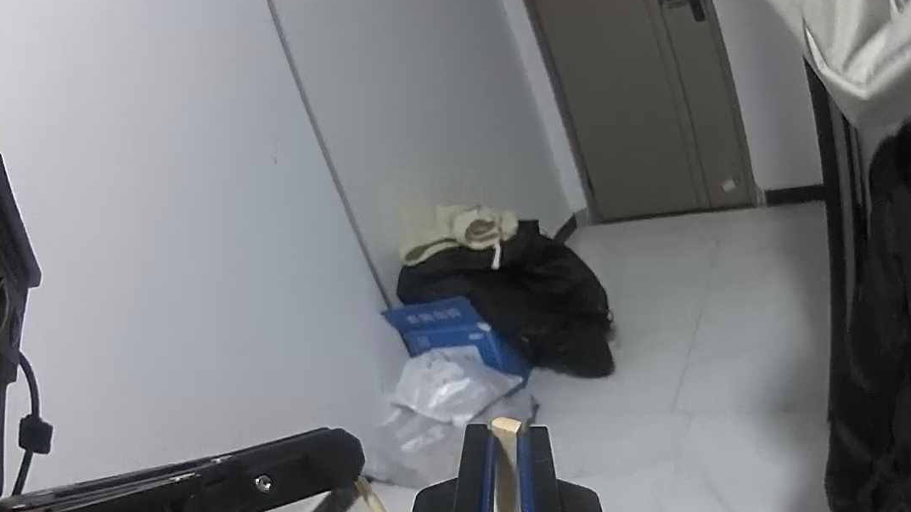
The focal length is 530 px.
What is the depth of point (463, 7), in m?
1.906
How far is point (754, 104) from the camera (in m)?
2.019
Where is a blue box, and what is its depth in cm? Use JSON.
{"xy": [435, 324], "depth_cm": 141.0}
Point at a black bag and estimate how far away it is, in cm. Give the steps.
Location: (543, 297)
Endpoints: (500, 334), (547, 236)
Size in pixels = sqrt((547 - 500)^2 + (334 - 236)^2) = 109 px
Physical size: about 28.6 cm
Depth = focal length * physical size / size in pixels = 530 * 28.6 / 109 = 139.1 cm
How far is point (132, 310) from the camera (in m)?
0.838
